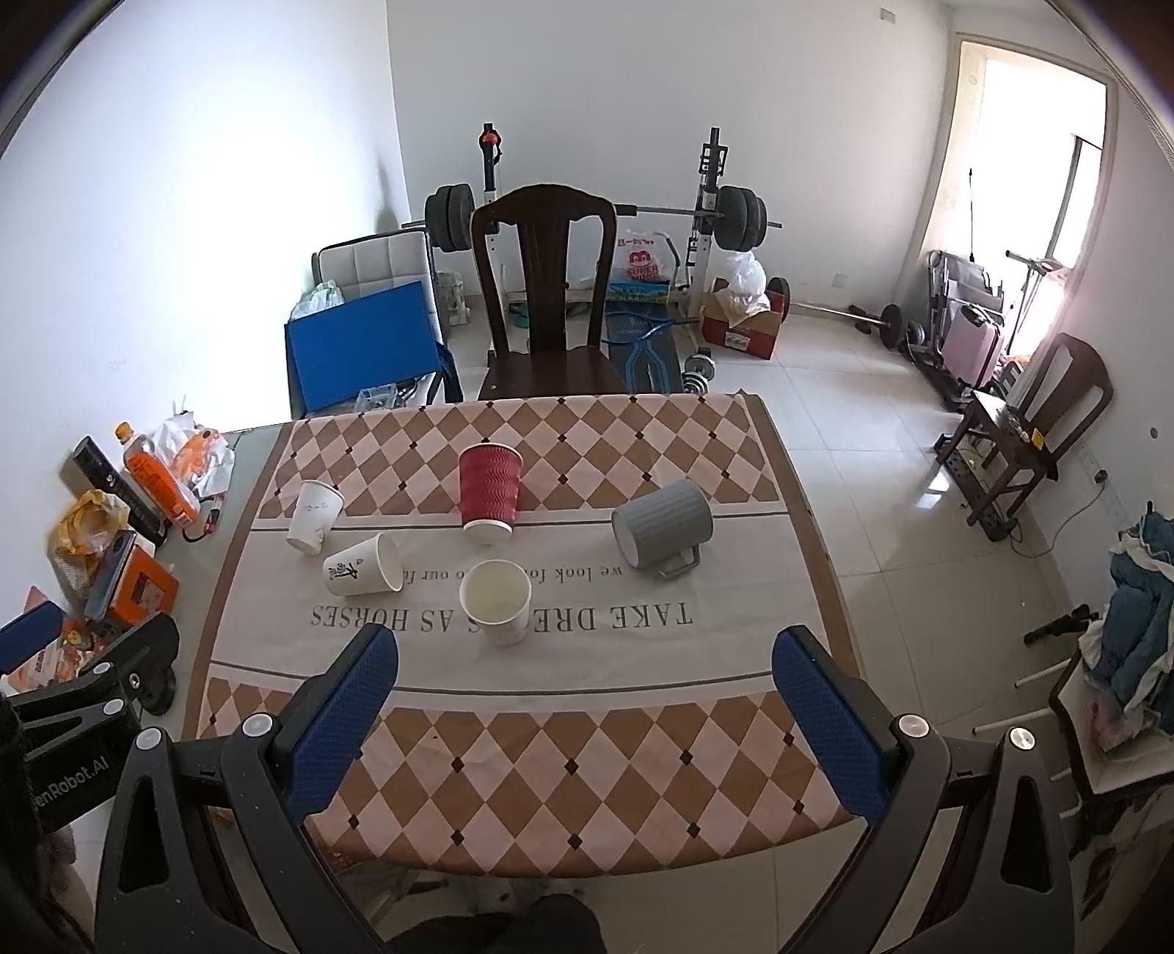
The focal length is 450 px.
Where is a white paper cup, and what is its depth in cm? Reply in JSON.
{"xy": [495, 591], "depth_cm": 49.3}
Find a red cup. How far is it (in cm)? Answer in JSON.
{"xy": [491, 468], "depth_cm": 57.5}
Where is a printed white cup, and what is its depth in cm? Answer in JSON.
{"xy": [320, 505], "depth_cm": 56.5}
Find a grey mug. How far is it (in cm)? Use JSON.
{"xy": [670, 521], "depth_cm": 52.5}
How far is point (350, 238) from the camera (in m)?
1.410
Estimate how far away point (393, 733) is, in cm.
43.4
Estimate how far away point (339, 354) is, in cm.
117.3
